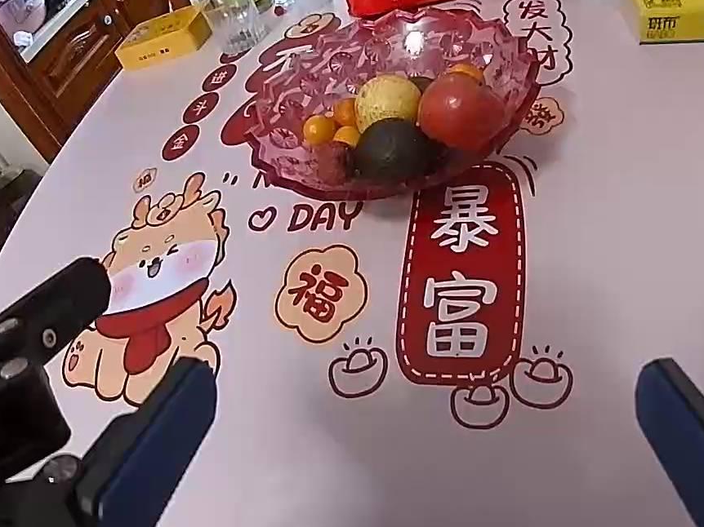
Query: the red fruit at x=462, y=112, width
Result: approximately 6.3 centimeters
Query: Quick one: depth of the round yellow fruit at x=389, y=94?
Result: approximately 42.5 centimeters
Query: Distance of the dark avocado at x=394, y=149 relative to the round yellow fruit at x=389, y=94?
Result: approximately 7.2 centimeters
